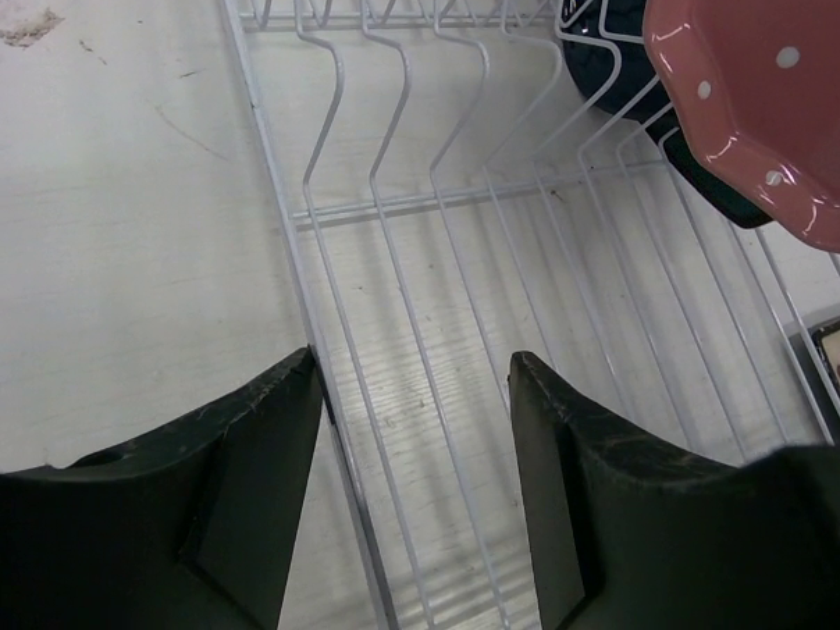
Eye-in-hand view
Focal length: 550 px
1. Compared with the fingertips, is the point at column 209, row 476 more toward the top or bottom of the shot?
Bottom
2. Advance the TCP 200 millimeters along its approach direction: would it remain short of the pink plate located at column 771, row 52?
No
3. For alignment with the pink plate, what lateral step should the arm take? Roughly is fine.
Right 116 millimeters
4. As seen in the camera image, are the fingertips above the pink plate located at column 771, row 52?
No
